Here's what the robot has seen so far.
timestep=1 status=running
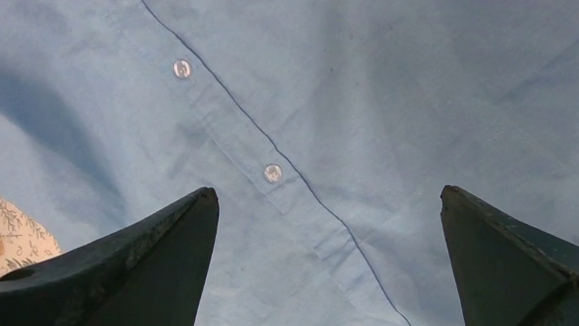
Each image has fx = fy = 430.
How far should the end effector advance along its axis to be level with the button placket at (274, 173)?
80 millimetres
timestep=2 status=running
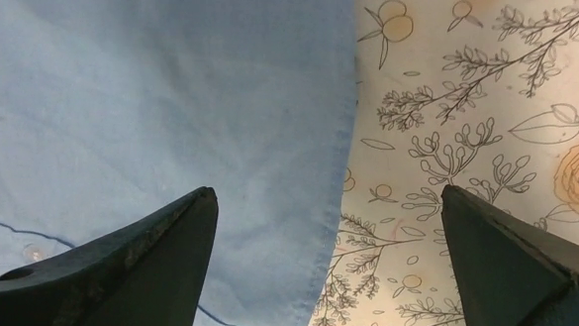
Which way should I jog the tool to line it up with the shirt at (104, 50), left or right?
left
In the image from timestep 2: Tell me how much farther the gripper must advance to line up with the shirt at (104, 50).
50 millimetres
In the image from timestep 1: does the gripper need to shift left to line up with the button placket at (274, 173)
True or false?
true
